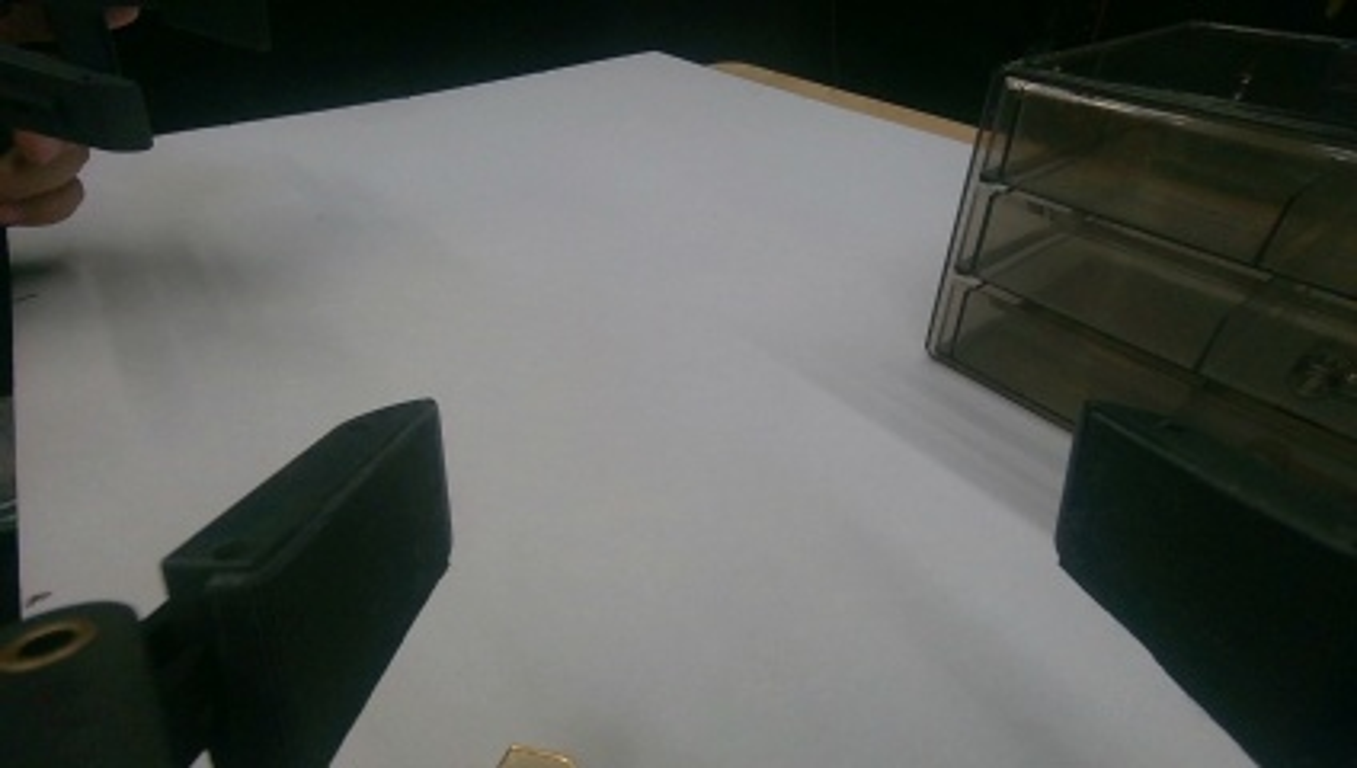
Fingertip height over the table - 7.9 centimeters
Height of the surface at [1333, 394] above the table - 4.7 centimeters
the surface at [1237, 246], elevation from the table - 7.3 centimeters
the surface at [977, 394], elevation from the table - 0.0 centimeters
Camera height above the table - 15.2 centimeters
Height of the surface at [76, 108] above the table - 9.2 centimeters
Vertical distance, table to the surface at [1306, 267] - 7.3 centimeters
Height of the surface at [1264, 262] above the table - 7.2 centimeters
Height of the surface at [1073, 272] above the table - 5.2 centimeters
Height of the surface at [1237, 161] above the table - 9.2 centimeters
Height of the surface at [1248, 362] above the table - 4.6 centimeters
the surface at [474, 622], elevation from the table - 0.0 centimeters
